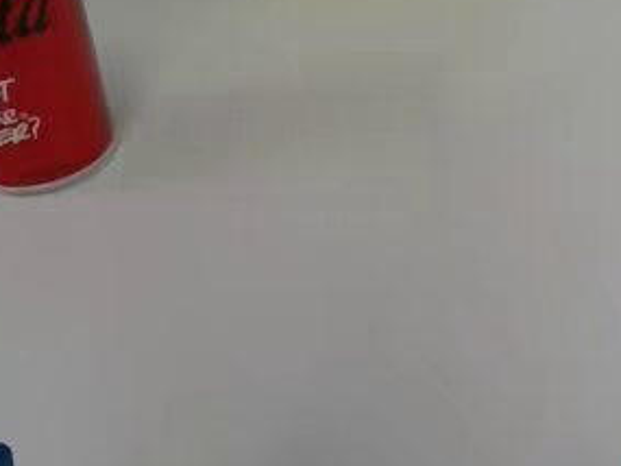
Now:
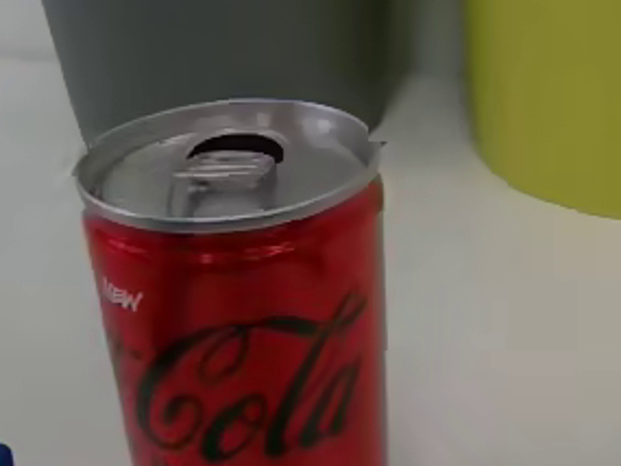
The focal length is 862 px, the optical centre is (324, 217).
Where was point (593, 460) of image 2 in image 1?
[259, 88]
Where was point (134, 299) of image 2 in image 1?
out of view
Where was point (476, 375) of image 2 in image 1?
[195, 49]
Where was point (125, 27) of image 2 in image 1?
out of view
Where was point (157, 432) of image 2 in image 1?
out of view
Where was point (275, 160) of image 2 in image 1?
out of view
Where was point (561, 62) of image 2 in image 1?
out of view
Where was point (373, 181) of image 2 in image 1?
out of view
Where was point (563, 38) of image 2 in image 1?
out of view
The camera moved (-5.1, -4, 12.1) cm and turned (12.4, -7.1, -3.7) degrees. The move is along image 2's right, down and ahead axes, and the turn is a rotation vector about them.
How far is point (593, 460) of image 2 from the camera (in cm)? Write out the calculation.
Match in image 1: (259, 88)
Lens distortion: small
Without the rotation = (259, 88) rotated by (-12.4, 7.1, 3.7) degrees = (369, 275)
Parallax in x = 369 − 593 = -224 px
Pixels from centre = 369 − 324 = 45 px
Depth = (focal length × move right − pixels from centre × move ahead) / parallax = (862 × (-5.1) − 45 × 12.1) / (-224) = (-4396.2 − 544.5) / (-224) = -4940.7 / (-224) = 22.1 cm
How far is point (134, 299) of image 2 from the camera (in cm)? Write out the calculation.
Match in image 1: out of view, so can't triangulate
Depth by eye ≈ 13.0 cm
